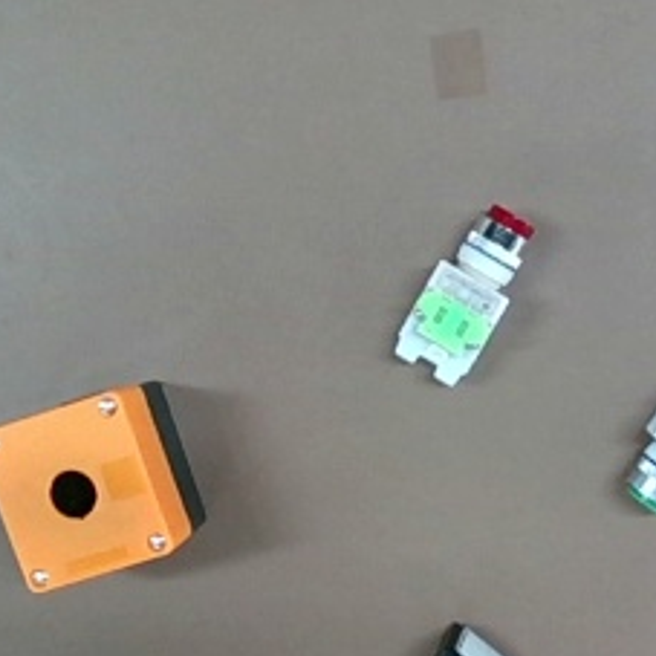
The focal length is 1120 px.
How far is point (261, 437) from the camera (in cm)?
55.2
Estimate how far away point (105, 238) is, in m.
0.539
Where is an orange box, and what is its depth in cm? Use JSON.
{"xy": [93, 489], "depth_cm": 50.7}
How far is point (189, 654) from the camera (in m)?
0.574
